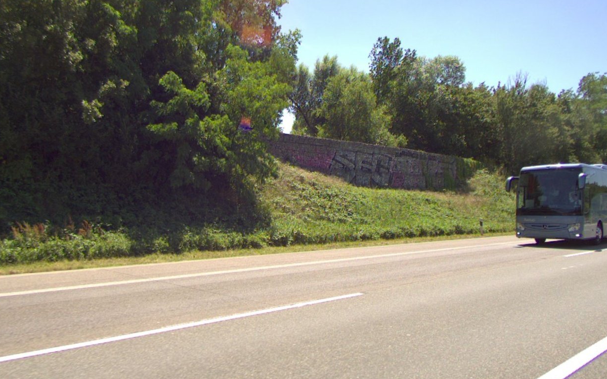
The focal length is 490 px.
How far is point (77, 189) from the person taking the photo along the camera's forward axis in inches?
671

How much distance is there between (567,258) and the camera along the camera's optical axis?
50.6ft

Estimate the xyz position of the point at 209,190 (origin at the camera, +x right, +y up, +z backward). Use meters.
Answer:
(-4.29, -0.02, -21.94)

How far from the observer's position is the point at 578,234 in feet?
71.3

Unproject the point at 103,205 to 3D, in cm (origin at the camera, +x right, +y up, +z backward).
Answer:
(-732, -56, -1713)

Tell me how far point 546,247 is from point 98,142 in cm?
1691

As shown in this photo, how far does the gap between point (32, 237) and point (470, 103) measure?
54351 mm

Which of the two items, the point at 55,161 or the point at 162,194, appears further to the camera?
the point at 162,194

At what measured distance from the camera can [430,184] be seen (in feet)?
140

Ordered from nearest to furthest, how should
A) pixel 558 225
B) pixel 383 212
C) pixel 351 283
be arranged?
pixel 351 283 → pixel 558 225 → pixel 383 212

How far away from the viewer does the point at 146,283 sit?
358 inches

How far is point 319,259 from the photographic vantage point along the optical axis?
14.2 m

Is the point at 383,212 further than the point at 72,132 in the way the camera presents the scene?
Yes

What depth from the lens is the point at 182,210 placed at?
1982cm

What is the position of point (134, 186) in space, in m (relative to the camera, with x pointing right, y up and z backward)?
(-6.62, 0.13, -18.56)

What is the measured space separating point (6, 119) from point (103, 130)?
369 centimetres

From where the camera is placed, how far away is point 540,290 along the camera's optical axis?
31.3ft

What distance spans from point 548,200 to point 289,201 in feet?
38.0

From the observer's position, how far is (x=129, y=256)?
14.3 m

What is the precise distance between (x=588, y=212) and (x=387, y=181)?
16.2 meters

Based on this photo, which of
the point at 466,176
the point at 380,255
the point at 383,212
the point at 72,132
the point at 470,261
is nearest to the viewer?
the point at 470,261

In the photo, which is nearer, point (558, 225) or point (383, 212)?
point (558, 225)

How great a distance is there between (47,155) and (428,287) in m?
15.7
